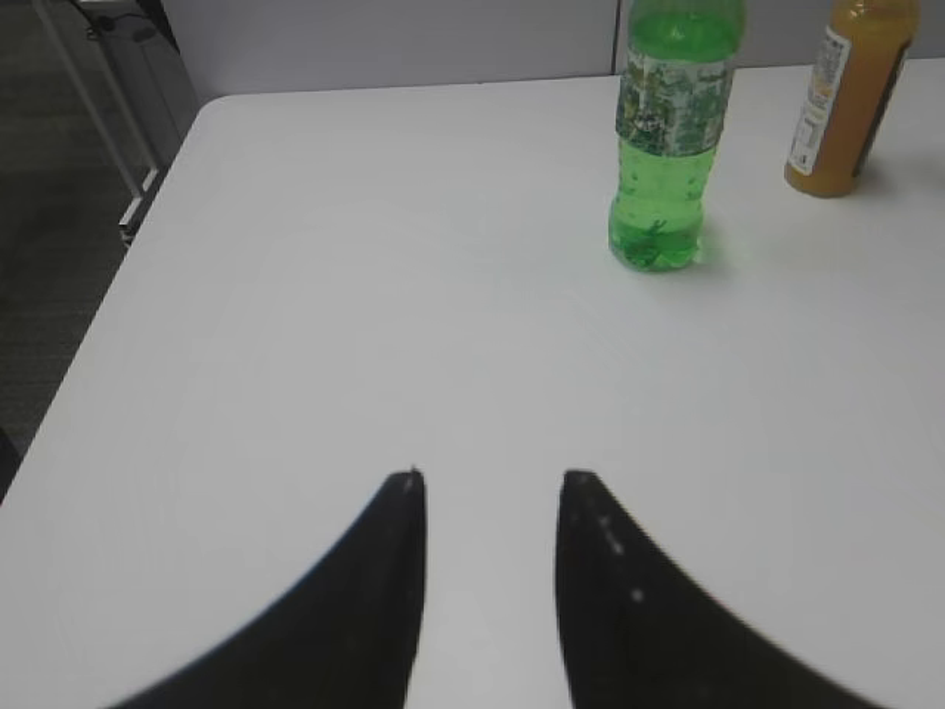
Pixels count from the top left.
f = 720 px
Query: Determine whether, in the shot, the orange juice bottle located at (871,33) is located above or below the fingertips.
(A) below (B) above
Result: (B)
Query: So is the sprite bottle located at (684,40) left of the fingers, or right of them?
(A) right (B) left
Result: (A)
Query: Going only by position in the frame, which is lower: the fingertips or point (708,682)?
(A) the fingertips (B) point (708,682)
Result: (B)
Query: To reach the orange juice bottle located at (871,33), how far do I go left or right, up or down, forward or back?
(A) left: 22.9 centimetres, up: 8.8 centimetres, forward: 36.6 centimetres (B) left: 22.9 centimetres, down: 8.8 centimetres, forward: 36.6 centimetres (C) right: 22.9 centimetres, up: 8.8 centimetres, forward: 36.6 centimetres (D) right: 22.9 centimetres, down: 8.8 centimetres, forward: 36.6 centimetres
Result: (C)
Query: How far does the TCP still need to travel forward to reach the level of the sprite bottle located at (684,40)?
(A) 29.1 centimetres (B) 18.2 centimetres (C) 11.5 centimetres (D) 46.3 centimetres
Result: (A)
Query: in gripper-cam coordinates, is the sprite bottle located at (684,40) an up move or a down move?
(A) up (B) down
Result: (A)
